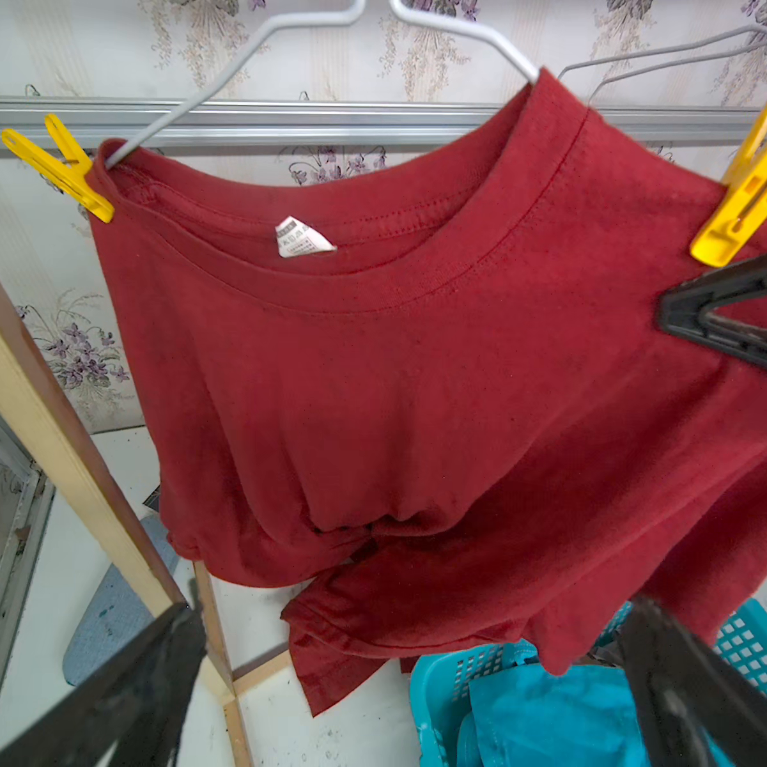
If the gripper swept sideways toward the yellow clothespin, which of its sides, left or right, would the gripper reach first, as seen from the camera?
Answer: Right
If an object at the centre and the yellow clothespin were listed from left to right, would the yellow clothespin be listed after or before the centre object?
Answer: Before
